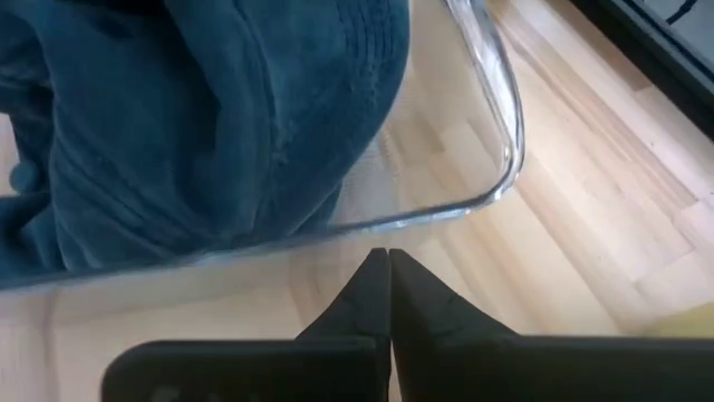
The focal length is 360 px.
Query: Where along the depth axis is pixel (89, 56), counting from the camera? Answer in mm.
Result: Depth: 102 millimetres.
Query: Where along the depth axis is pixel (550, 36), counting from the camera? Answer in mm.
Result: Depth: 254 millimetres.
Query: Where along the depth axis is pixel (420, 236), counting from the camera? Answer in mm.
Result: Depth: 193 millimetres.
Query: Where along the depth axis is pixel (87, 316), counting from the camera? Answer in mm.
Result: Depth: 175 millimetres.
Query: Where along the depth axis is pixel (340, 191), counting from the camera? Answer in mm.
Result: Depth: 199 millimetres.
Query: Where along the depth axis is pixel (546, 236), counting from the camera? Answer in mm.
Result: Depth: 195 millimetres.
